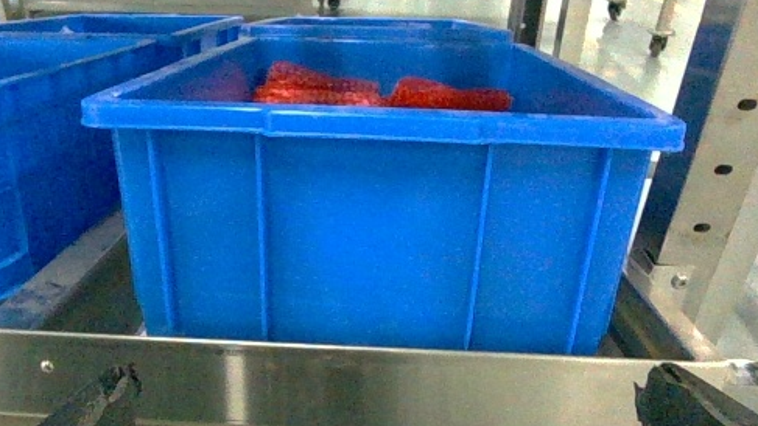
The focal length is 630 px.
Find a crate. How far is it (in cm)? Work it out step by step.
Pixel: (380, 199)
Edges: (117, 170), (643, 193)
Span in the image = sqrt((643 - 117)^2 + (193 - 170)^2) = 527 px
Physical span: about 32.0 cm
Depth = focal length * physical span / span in the image = 630 * 32.0 / 527 = 38.3 cm
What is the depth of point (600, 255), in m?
0.387
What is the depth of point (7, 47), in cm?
82.0
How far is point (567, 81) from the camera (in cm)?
53.5
